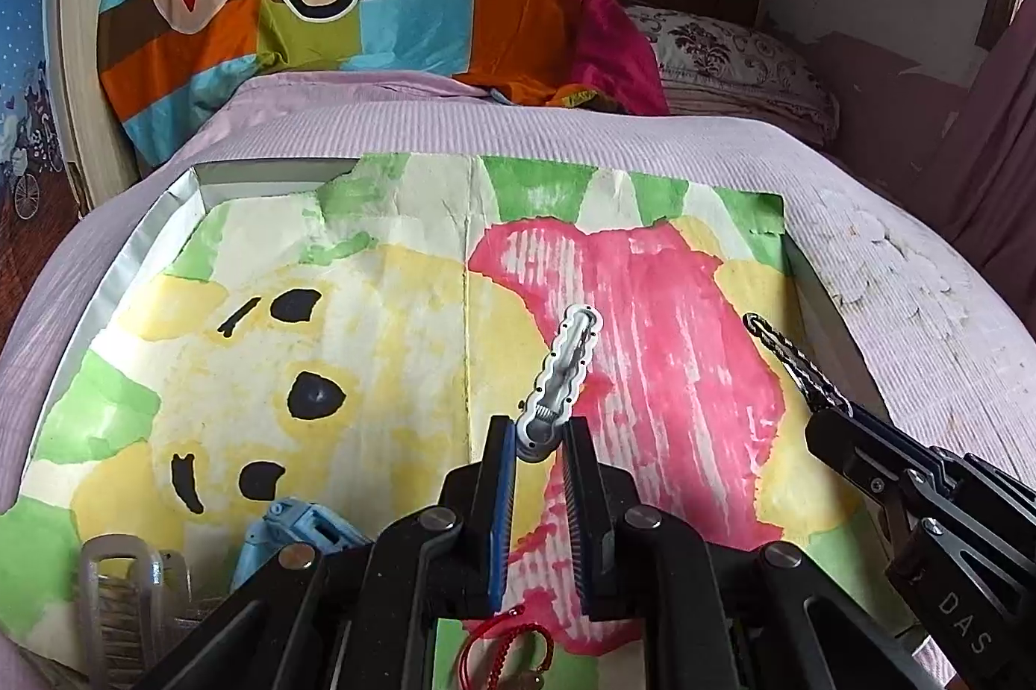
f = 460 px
Which is at a greater distance from the camera, the silver hair clip or the shallow tray?
The shallow tray
Determine whether the silver hair clip is wider than 3 cm.
No
Can you tell how far the painted paper is from the camera?
19 cm
